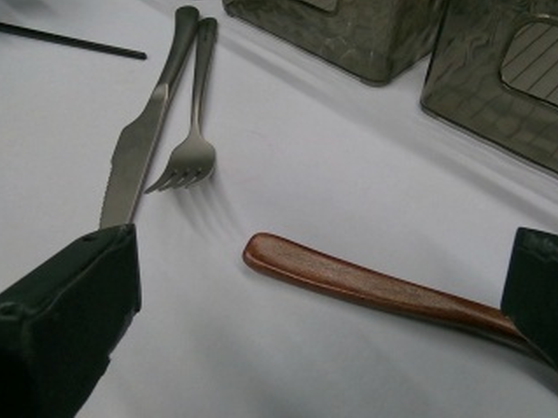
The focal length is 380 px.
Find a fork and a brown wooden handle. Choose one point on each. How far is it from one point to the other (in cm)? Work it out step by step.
Fork: at (189, 167), depth ~ 18.2 cm
Brown wooden handle: at (280, 257), depth ~ 14.6 cm
Gap across the image ~ 5.8 cm
Depth gap = 18.2 - 14.6 = 3.6 cm
Total distance = sqrt(gap across the image**2 + depth gap**2) = sqrt(5.8**2 + 3.6**2) = 6.8 cm
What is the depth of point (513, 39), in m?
0.155
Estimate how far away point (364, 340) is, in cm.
13.0
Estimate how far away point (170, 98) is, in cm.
21.8
